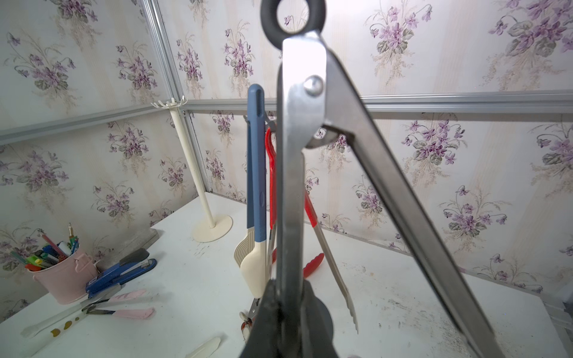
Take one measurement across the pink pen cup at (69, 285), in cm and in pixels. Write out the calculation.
Physical span: about 11.0 cm
Edge pixels: (59, 262), (76, 300)
Span in pixels = sqrt((76 - 59)^2 + (300 - 262)^2) = 42 px
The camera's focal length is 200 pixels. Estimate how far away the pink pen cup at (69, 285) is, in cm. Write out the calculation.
Distance from the camera = focal length * physical span / span in pixels = 200 * 11.0 / 42 = 52.4 cm
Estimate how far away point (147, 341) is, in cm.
42.8
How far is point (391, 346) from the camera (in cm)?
38.8
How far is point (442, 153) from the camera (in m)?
0.487
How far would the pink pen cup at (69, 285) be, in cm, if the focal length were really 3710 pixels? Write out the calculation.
Distance from the camera = focal length * physical span / span in pixels = 3710 * 11.0 / 42 = 971.7 cm
